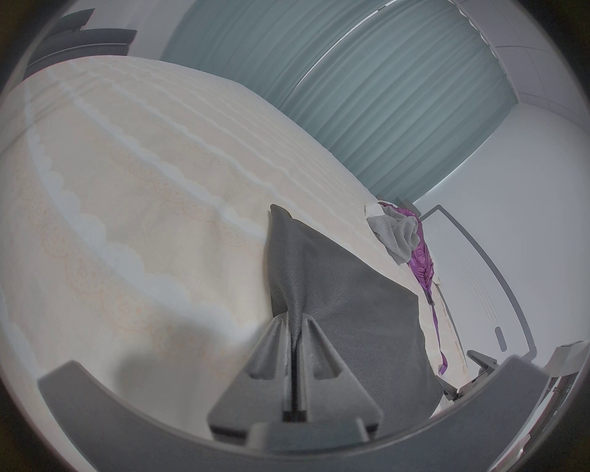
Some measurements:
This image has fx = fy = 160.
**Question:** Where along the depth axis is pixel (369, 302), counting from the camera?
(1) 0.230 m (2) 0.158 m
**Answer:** 2

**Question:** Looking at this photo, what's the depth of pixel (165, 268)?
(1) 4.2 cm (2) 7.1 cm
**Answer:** 2

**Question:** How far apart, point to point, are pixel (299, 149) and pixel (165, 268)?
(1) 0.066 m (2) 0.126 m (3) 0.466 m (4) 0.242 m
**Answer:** 3

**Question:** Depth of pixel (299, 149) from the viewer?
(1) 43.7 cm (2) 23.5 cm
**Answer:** 1

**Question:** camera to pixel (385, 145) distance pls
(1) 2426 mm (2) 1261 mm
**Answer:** 2

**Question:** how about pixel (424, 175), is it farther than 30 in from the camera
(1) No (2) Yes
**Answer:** 2

